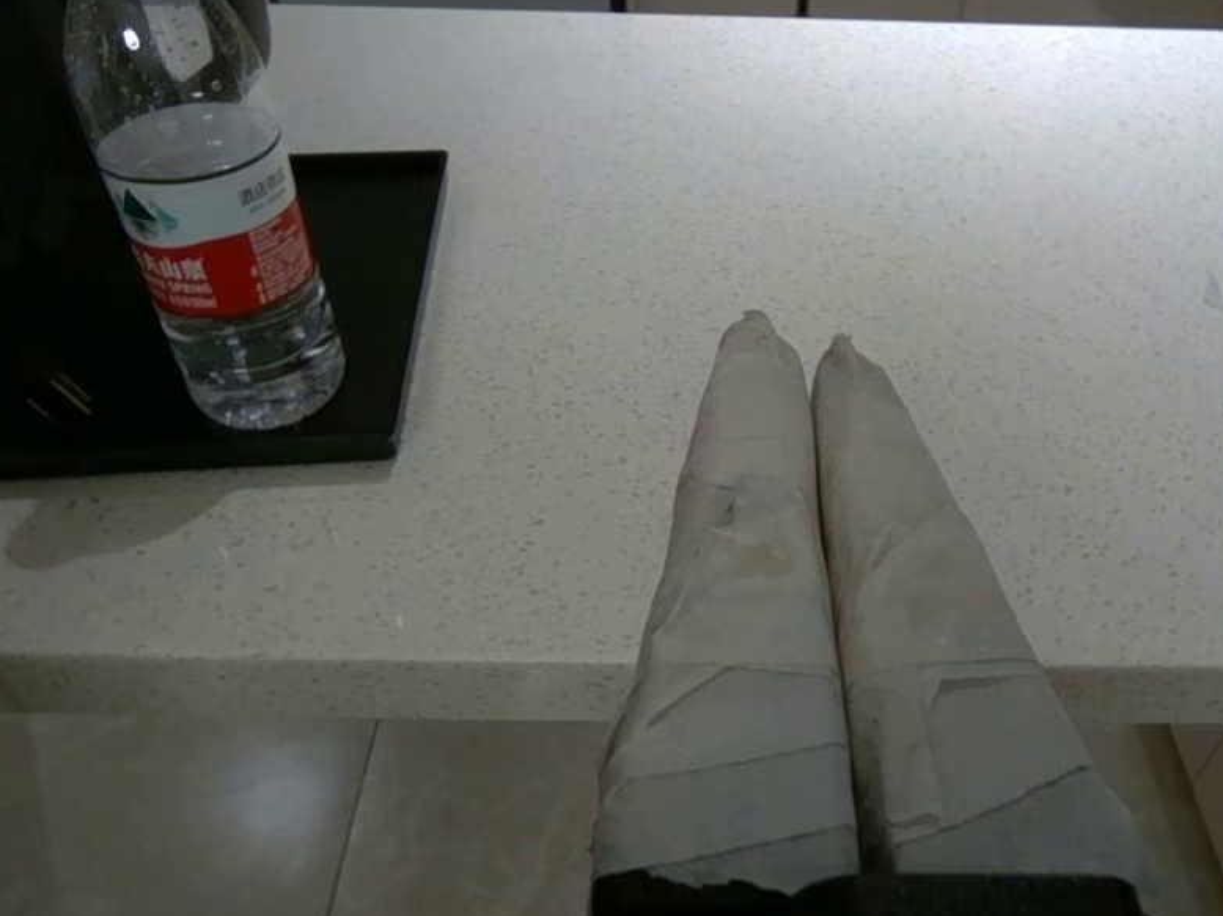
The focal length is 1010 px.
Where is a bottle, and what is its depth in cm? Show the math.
Position in the image: (173, 106)
Opposite edges: (102, 172), (276, 120)
Apparent size = √((276 − 102)² + (172 − 120)²) = 182 px
Actual size ≈ 6.2 cm
Depth = focal length × actual size ÷ apparent size = 1010 × 6.2 ÷ 182 = 34.4 cm
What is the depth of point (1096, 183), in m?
0.593
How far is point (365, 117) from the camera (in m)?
0.621
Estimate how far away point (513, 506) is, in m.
0.389
